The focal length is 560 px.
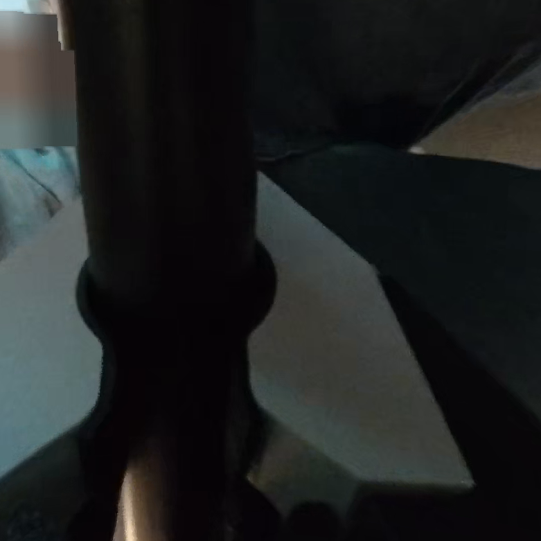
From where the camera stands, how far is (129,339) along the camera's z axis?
85 mm

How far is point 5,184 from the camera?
0.24 metres

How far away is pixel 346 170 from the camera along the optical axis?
1.140 feet

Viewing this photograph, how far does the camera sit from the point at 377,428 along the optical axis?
0.248 feet

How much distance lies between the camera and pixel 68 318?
0.08 meters

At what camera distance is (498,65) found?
432 mm

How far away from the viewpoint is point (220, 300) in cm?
8.4

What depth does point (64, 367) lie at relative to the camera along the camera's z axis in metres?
0.08
